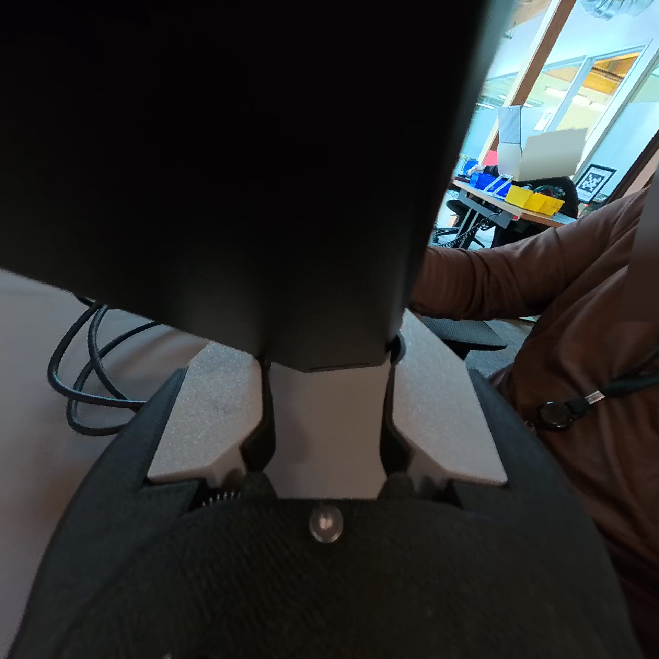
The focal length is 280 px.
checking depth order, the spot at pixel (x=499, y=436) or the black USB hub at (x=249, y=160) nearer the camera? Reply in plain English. Depth-wise, of the spot at pixel (x=499, y=436) and the black USB hub at (x=249, y=160), the nearer is the black USB hub at (x=249, y=160).
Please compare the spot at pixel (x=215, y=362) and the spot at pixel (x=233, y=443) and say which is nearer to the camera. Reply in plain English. Depth-wise, of the spot at pixel (x=215, y=362) and the spot at pixel (x=233, y=443), the nearer is the spot at pixel (x=233, y=443).
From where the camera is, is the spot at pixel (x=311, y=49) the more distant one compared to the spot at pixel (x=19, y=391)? no
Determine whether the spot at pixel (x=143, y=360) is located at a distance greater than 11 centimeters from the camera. yes
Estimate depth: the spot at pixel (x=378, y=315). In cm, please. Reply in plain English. In camera coordinates, the spot at pixel (x=378, y=315) has a depth of 7.5 centimeters.
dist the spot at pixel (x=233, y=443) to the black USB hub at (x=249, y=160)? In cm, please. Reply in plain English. Measured point to point, the spot at pixel (x=233, y=443) and the black USB hub at (x=249, y=160) are 6.0 centimeters apart.
